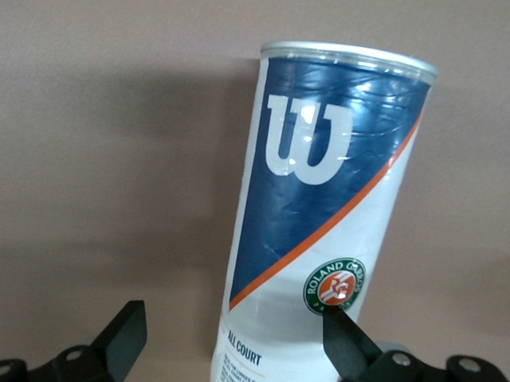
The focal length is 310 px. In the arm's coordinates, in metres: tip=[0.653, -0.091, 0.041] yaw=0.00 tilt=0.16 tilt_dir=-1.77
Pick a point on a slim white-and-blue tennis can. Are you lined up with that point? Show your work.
Slim white-and-blue tennis can: at (327, 215)
Going straight down, the gripper lands at: (236, 304)
Gap right in the picture ≈ 0.040 m
Gap up in the picture ≈ 0.060 m
Picture right, in the arm's axes = (cos(yaw), sin(yaw)) = (cos(0.00), sin(0.00)) = (1.000, 0.000)
Picture up, in the arm's axes = (-sin(yaw), cos(yaw)) = (0.000, 1.000)
Move = gap right · picture right + gap up · picture up = 0.040 · (1.000, 0.000) + 0.060 · (0.000, 1.000) = (0.040, 0.060) m
New position = tip + move = (0.653, -0.091) + (0.040, 0.060) = (0.693, -0.031) m
Length of the move = √(0.040² + 0.060²) = 0.072 m
Lined up (within 0.02 m)? 0.072 ≥ 0.02, so no
